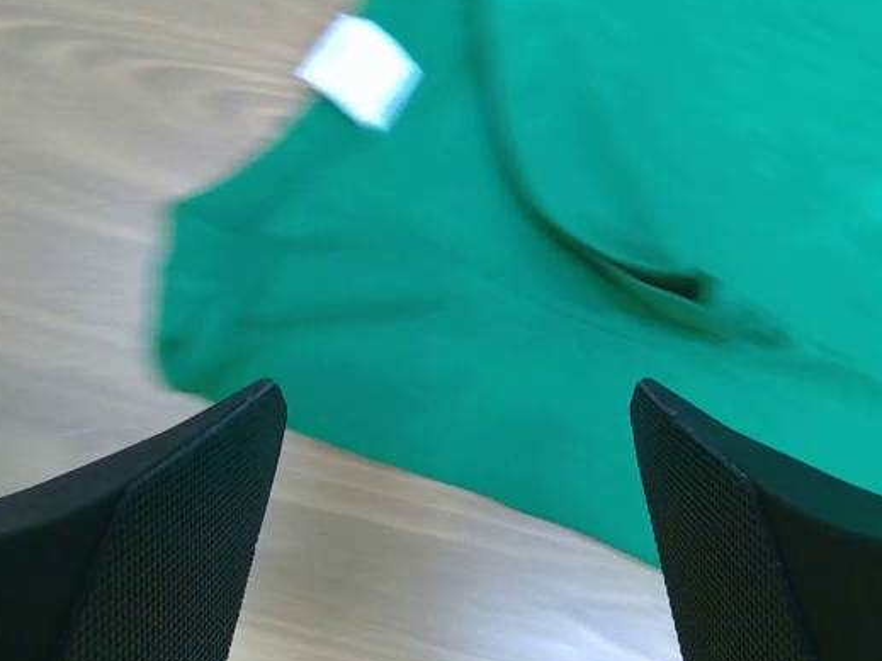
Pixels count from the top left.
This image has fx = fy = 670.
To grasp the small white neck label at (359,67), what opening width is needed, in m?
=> 0.042 meters
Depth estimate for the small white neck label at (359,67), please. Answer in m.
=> 0.251 meters
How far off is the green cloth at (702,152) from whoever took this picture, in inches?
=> 11.1 inches
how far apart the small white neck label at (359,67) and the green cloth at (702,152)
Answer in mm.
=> 145 millimeters
